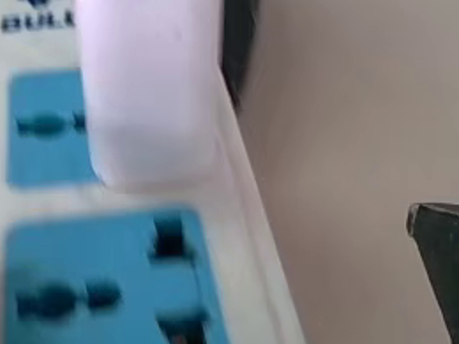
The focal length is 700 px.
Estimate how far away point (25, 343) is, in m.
0.108
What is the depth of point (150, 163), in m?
0.127
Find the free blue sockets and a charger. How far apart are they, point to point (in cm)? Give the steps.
Free blue sockets: at (103, 311), depth: about 11.4 cm
Charger: at (140, 9), depth: about 10.7 cm
Offset in the image plane: about 4.8 cm
Depth offset = 11.4 - 10.7 = 0.7 cm
Distance = sqrt(offset in the image plane^2 + depth offset^2) = sqrt(4.8^2 + 0.7^2) = 4.9 cm
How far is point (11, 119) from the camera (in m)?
0.144
